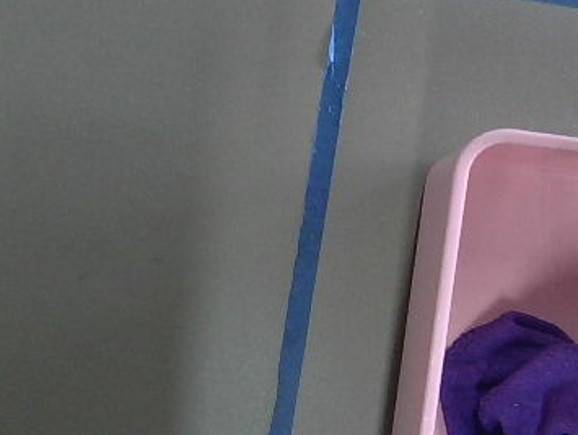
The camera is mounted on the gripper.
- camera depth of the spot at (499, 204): 0.314 metres
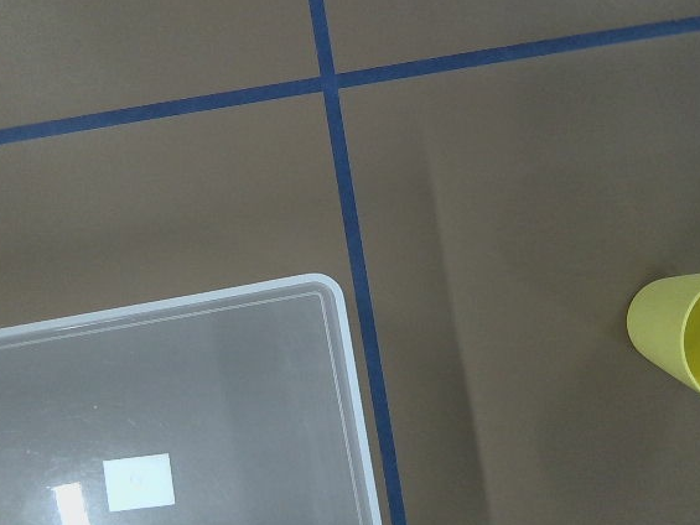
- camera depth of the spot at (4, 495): 0.383 metres
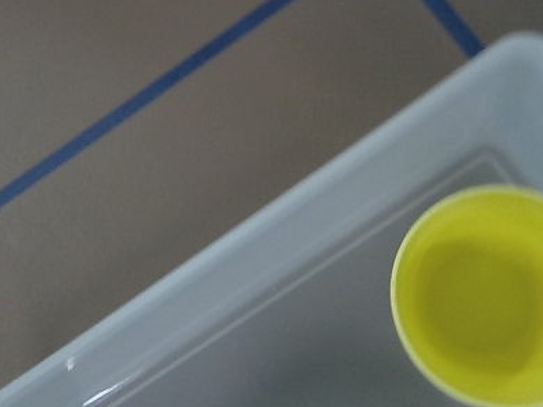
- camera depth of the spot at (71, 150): 0.385 metres
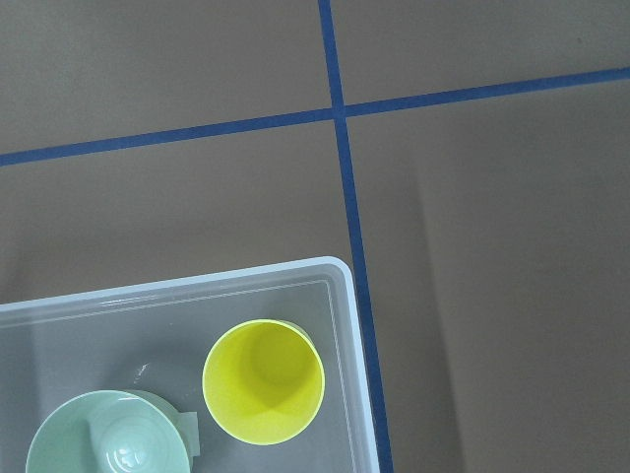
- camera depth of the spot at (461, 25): 0.379 metres
